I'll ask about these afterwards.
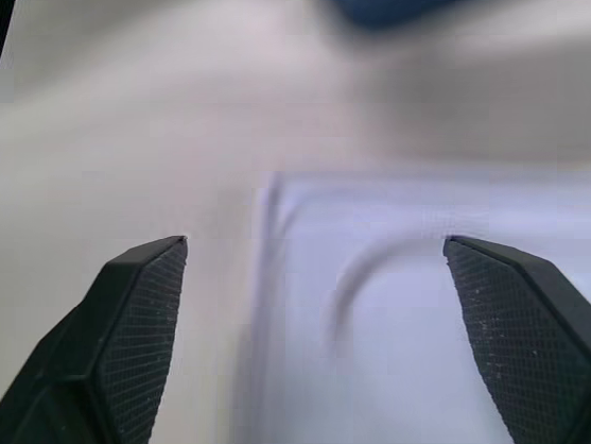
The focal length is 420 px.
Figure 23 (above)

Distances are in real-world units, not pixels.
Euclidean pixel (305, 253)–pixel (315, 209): 2 cm.
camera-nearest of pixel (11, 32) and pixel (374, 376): Pixel (374, 376).
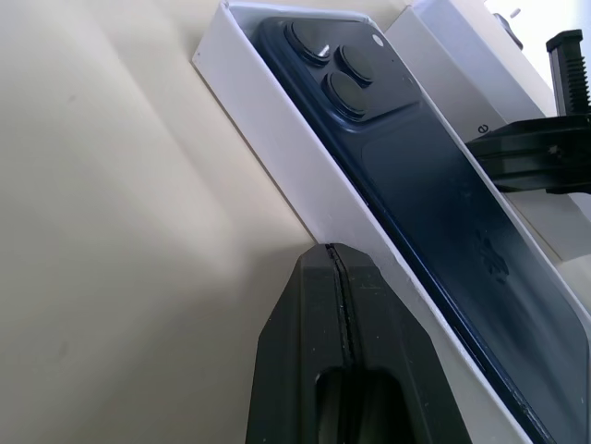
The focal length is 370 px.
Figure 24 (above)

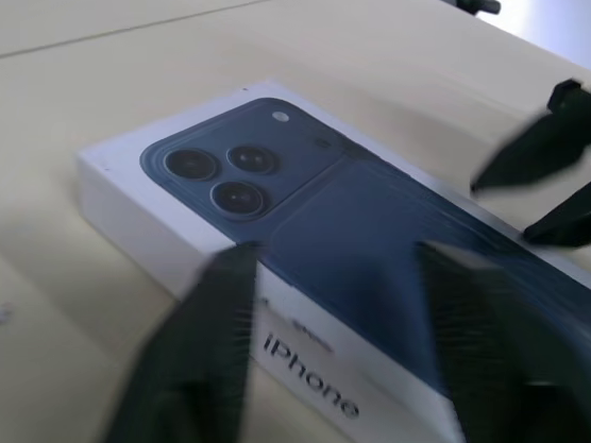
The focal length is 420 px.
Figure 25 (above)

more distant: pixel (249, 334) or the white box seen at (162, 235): The white box seen at (162, 235).
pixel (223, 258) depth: 10 cm.
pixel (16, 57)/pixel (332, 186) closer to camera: Pixel (332, 186).
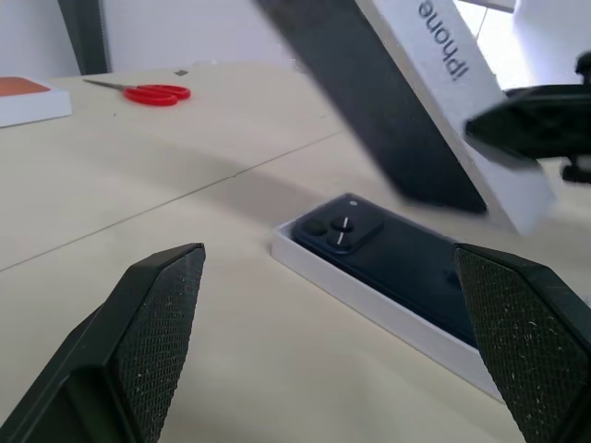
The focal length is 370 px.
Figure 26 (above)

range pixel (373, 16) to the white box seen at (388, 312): 14 cm.
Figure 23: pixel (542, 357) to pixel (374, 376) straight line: 6 cm.
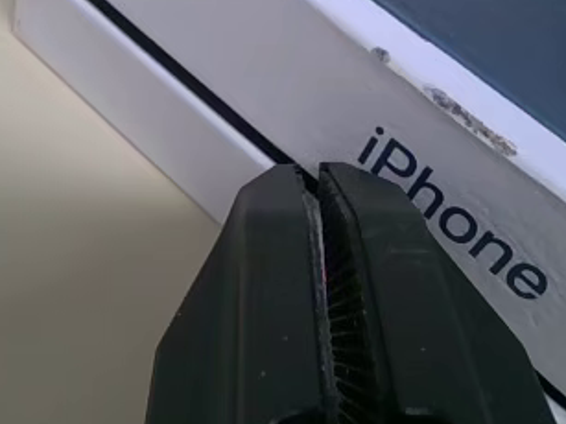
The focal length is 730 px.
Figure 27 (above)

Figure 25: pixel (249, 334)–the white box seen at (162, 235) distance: 4 cm.
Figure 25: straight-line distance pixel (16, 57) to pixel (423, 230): 20 cm.
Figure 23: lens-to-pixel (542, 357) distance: 7 cm.
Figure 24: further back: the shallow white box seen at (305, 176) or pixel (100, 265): The shallow white box seen at (305, 176).
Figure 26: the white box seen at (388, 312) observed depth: 19 cm.
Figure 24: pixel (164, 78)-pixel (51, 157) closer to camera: Pixel (51, 157).
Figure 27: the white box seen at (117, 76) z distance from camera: 13 cm.
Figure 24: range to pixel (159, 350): 7 cm.
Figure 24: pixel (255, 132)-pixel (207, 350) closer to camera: Pixel (207, 350).
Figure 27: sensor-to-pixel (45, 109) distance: 13 cm.
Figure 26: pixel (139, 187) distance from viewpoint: 29 cm.
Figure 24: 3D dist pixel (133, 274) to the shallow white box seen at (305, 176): 5 cm.
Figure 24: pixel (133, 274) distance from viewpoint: 8 cm.
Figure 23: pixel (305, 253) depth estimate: 14 cm.
